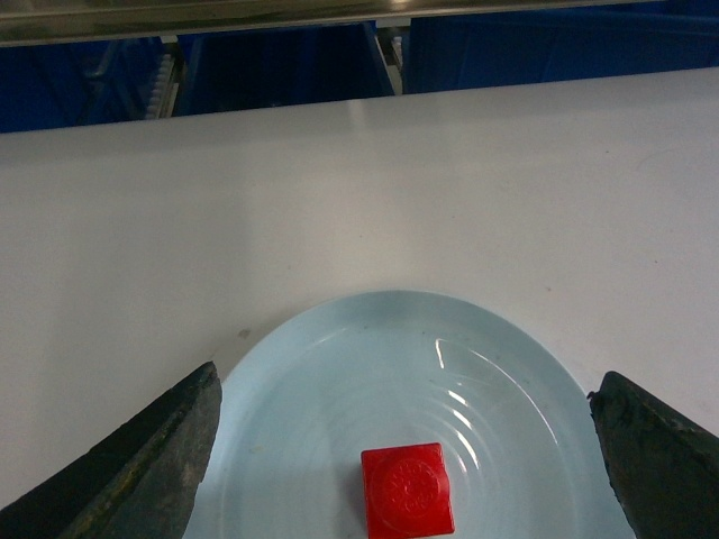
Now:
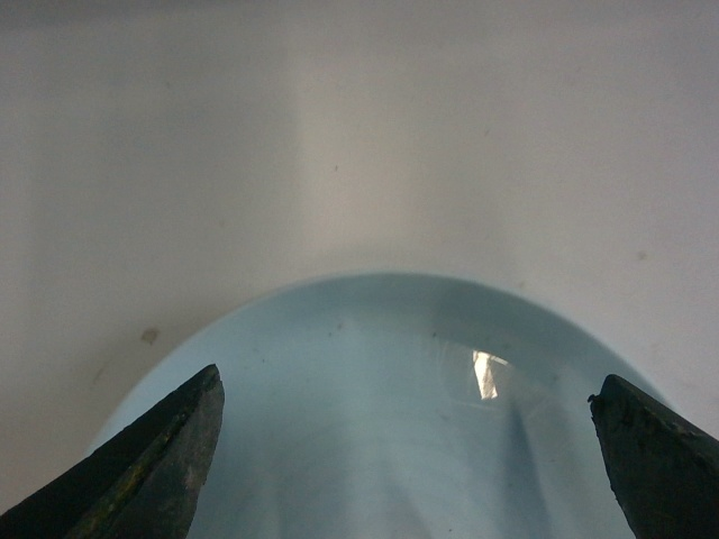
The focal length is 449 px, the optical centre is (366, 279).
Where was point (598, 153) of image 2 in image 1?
[524, 231]
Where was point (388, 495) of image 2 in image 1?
[397, 427]
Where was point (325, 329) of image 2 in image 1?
[356, 329]
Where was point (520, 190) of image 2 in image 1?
[476, 252]
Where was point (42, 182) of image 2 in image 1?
[171, 240]
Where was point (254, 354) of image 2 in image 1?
[313, 342]
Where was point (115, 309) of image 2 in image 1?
[220, 317]
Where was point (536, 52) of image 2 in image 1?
[485, 171]
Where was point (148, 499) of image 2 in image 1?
on the gripper
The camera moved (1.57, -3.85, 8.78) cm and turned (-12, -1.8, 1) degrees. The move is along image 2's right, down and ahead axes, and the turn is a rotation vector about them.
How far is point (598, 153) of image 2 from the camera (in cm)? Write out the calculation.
Same point in image 1: (524, 231)
Lens distortion: small
Corrected for the turn = (524, 231) rotated by (12, 1.8, -1) degrees = (546, 128)
Disparity in x = 546 - 598 = -52 px
Pixels from centre = 546 - 366 = 180 px
Depth = (focal length × move right - pixels from centre × move ahead) / disparity = (449 × 1.57 - 180 × 8.78) / (-52) = (704.93 - 1580.4) / (-52) = -875.47 / (-52) = 16.8 cm
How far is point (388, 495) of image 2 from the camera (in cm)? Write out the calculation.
Same point in image 1: (397, 427)
Lens distortion: small
Corrected for the turn = (397, 427) rotated by (12, 1.8, -1) degrees = (411, 328)
Disparity in y = 328 - 495 = -167 px
Pixels from centre = 328 - 279 = 49 px
Depth = (focal length × move down - pixels from centre × move ahead) / disparity = (449 × (-3.85) - 49 × 8.78) / (-167) = (-1728.65 - 430.22) / (-167) = -2158.87 / (-167) = 12.9 cm
